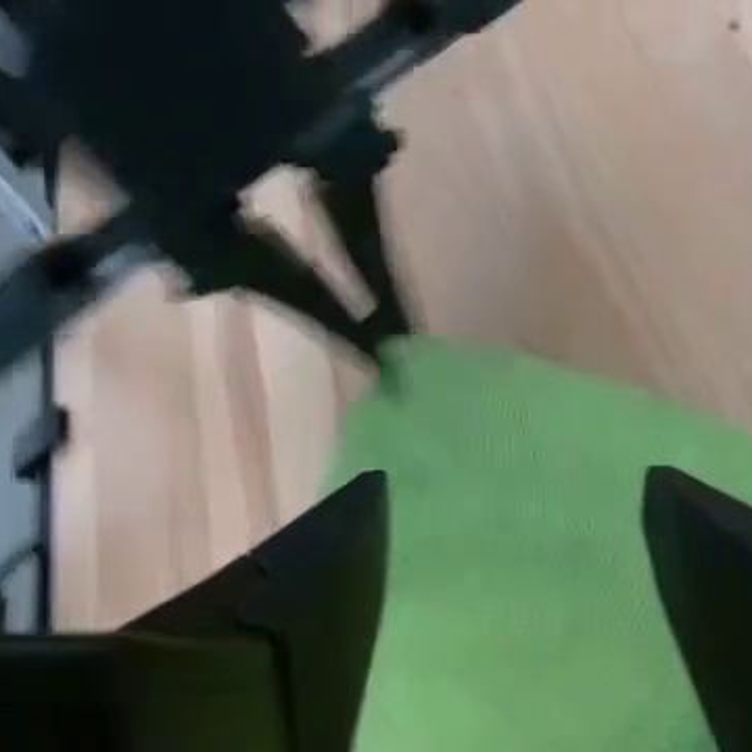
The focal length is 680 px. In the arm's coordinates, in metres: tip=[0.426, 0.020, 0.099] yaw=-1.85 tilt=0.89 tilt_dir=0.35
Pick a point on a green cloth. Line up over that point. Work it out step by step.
Green cloth: at (510, 521)
Where the gripper would land: (710, 544)
Error right in the picture ≈ -0.064 m
Error up in the picture ≈ 0.011 m
Picture right, in the arm's axes = (cos(yaw), sin(yaw)) = (cos(-1.85), sin(-1.85)) = (-0.276, -0.961)
Picture up, in the arm's axes = (-sin(yaw), cos(yaw)) = (0.961, -0.276)
Move = error right × picture right + error up × picture up = -0.064 × (-0.276, -0.961) + 0.011 × (0.961, -0.276) = (0.028, 0.058) m
Target = tip + move = (0.426, 0.020) + (0.028, 0.058) = (0.454, 0.078) m
Length of the move = √(0.028² + 0.058²) = 0.064 m
Lined up before moving (within 0.02 m)? 0.064 ≥ 0.02, so no
